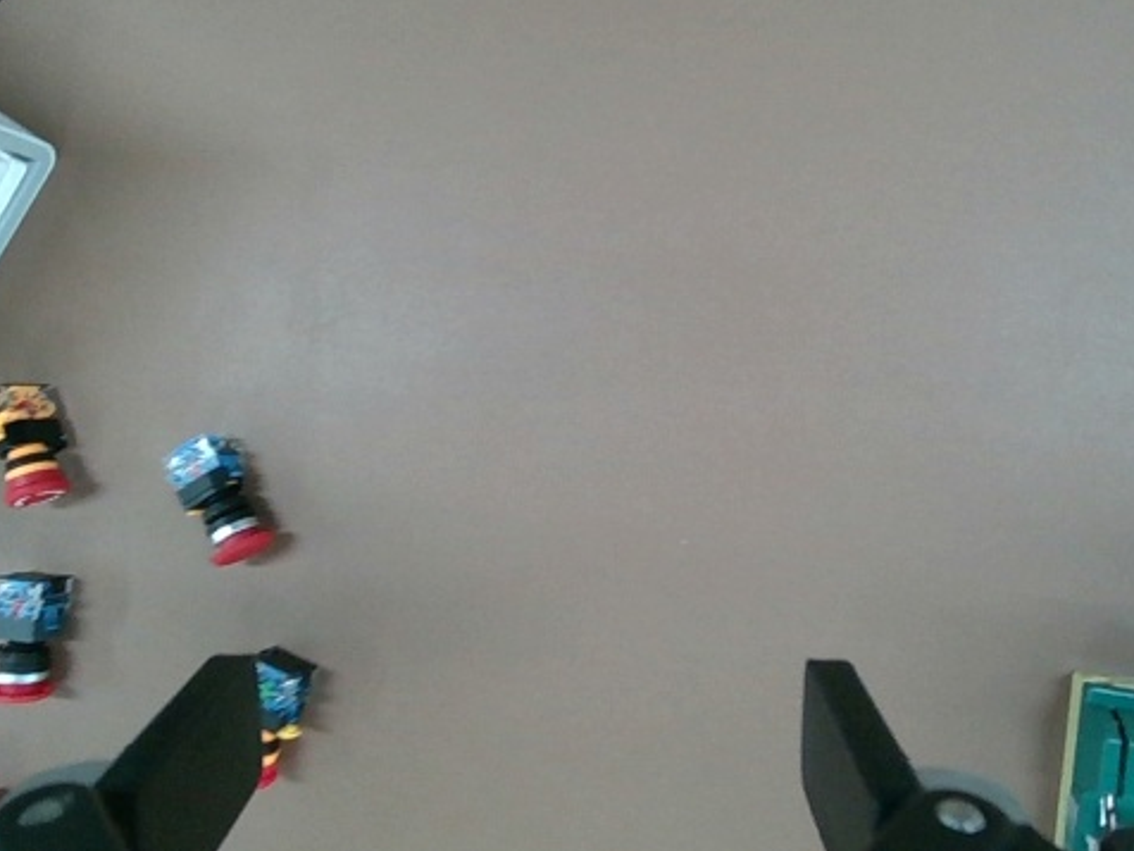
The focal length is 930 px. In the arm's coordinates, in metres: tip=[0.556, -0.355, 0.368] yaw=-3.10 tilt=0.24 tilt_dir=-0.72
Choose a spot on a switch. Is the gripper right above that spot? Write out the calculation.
Switch: pixel (1128, 759)
Where the gripper would land: (687, 518)
Error right in the picture ≈ 0.212 m
Error up in the picture ≈ -0.112 m
Picture right, in the arm's axes = (cos(yaw), sin(yaw)) = (cos(-3.10), sin(-3.10)) = (-0.999, -0.042)
Picture up, in the arm's axes = (-sin(yaw), cos(yaw)) = (0.042, -0.999)
Move = error right × picture right + error up × picture up = 0.212 × (-0.999, -0.042) + (-0.112) × (0.042, -0.999) = (-0.216, 0.103) m
New position = tip + move = (0.556, -0.355) + (-0.216, 0.103) = (0.340, -0.252) m
Distance to move = √((-0.216)² + 0.103²) = 0.239 m
Lined up (within 0.02 m)? 0.239 ≥ 0.02, so no
